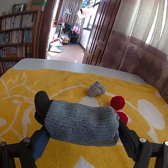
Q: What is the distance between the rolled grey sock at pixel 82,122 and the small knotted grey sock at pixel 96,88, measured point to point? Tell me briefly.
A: Looks like 18.3 cm.
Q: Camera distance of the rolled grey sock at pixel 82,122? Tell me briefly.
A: Depth: 8.7 cm.
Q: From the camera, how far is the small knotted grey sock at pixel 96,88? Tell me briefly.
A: 26.2 cm, roughly.
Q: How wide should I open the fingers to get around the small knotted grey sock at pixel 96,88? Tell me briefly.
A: 4.9 cm wide.
